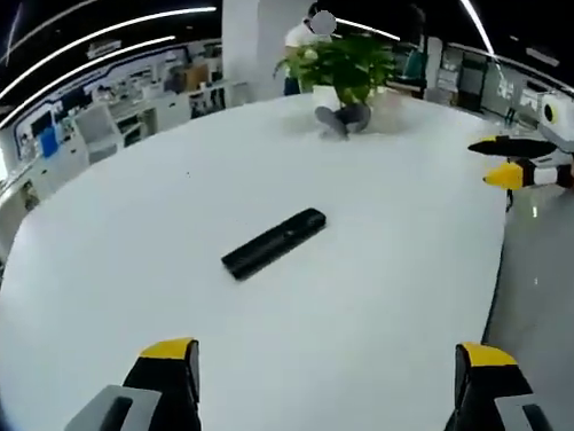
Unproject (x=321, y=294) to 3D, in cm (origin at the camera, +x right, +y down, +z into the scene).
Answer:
(3.5, 8.3, 24.5)

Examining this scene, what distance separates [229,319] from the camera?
230 mm

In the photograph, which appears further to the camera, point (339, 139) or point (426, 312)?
point (339, 139)

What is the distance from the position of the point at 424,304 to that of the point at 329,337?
0.11 metres

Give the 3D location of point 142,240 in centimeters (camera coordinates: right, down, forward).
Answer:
(-23.8, 3.6, 34.4)

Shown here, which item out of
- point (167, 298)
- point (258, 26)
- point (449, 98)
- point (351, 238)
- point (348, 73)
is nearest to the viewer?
point (167, 298)

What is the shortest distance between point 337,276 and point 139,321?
0.798ft

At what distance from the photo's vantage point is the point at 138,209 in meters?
0.42

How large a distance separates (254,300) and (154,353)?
0.17m

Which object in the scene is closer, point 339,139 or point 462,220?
point 462,220

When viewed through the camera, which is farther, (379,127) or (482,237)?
(379,127)

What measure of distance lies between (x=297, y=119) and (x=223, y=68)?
3.01 meters

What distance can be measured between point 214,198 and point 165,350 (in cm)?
34.9

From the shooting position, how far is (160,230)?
1.176 feet

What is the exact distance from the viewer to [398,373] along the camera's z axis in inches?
6.41

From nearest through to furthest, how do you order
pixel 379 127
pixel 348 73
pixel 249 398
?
pixel 249 398
pixel 348 73
pixel 379 127

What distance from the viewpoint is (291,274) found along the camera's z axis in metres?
0.27

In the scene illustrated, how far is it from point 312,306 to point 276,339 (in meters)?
0.05

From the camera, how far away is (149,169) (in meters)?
0.58

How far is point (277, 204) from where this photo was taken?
1.264 feet

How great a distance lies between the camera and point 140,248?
0.33 m

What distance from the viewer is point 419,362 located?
6.50 inches

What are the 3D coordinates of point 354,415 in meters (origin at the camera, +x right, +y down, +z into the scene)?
(0.046, 0.161, 0.140)
